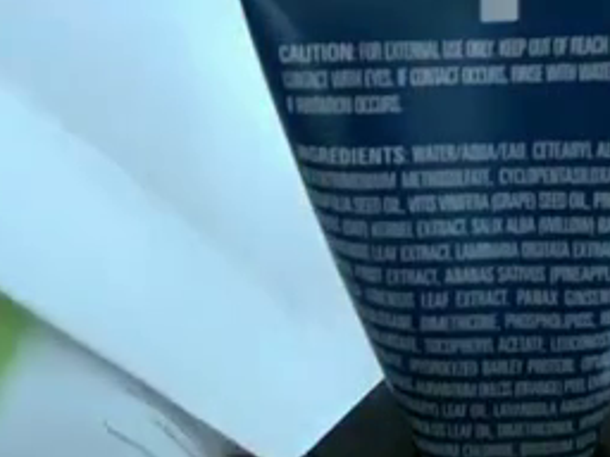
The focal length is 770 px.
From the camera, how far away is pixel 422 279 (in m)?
0.066

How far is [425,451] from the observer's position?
0.075 m

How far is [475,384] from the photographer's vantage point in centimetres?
7.0

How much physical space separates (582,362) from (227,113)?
0.409 feet

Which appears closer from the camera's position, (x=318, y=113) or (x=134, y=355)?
(x=318, y=113)

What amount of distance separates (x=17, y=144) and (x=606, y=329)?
136 mm

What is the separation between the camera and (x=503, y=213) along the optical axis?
6.3 cm

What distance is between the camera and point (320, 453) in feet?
0.247

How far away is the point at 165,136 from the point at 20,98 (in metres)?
0.029

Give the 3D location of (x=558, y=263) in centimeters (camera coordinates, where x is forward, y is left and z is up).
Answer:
(6.4, -2.2, -0.3)

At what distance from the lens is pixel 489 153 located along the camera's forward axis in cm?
6.1

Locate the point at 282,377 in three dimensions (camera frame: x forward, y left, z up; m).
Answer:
(0.194, 0.005, -0.037)

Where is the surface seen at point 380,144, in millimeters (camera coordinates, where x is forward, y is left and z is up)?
(62, -6, 7)

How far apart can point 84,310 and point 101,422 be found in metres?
0.025

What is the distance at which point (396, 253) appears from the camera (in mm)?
66

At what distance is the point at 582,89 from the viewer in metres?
0.058

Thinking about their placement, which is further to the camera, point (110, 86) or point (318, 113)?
point (110, 86)

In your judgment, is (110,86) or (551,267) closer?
(551,267)

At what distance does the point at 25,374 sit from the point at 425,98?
5.38 inches

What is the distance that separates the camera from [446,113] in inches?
2.35

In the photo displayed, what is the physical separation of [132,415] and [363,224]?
12.8 cm
